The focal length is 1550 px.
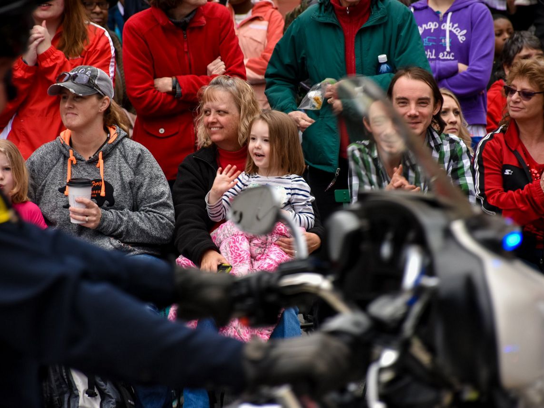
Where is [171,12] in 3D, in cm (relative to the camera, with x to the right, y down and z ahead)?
(-80, -152, 1233)

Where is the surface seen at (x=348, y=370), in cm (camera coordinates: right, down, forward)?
(18, 39, 362)

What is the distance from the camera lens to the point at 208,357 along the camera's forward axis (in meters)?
3.55

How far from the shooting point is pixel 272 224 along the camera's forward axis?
202 inches

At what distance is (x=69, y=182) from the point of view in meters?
9.73

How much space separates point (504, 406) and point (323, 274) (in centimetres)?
124

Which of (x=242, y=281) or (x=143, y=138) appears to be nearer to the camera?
(x=242, y=281)

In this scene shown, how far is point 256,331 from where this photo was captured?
380 inches

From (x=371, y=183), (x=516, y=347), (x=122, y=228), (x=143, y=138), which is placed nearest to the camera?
(x=516, y=347)

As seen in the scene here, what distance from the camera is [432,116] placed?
10.7m

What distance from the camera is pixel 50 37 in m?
12.1

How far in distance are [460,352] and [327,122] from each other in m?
8.23

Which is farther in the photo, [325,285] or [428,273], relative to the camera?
[325,285]

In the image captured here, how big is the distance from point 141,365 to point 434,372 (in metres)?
0.68

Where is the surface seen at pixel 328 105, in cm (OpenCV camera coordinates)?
(42, -73, 1155)

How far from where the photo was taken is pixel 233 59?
12.7 m

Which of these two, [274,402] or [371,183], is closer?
[274,402]

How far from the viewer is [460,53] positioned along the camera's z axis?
14326 millimetres

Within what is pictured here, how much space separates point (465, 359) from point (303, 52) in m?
9.02

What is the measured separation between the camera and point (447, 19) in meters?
14.3

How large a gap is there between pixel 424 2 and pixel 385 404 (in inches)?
430

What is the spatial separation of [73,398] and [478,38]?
6095mm

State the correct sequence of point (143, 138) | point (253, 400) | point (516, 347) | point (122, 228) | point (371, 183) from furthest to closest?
1. point (143, 138)
2. point (122, 228)
3. point (371, 183)
4. point (253, 400)
5. point (516, 347)
